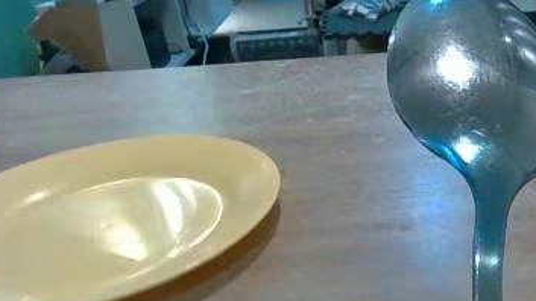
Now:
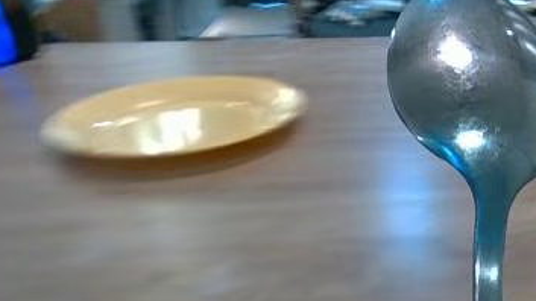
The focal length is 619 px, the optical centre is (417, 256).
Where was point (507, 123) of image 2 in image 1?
moved
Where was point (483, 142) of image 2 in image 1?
moved
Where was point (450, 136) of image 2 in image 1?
moved
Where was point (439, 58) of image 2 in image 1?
moved
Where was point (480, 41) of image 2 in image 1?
moved
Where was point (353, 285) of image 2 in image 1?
out of view
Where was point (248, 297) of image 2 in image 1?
out of view
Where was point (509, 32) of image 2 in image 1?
moved
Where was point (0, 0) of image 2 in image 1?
out of view
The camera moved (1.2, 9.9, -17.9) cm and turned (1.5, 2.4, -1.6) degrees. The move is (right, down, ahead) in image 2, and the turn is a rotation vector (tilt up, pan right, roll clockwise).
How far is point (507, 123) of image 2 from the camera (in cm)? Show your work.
Same point in image 1: it moved, so can't triangulate
Depth by eye ≈ 12.2 cm
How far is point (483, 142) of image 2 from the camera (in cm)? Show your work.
Same point in image 1: it moved, so can't triangulate
Depth by eye ≈ 12.0 cm
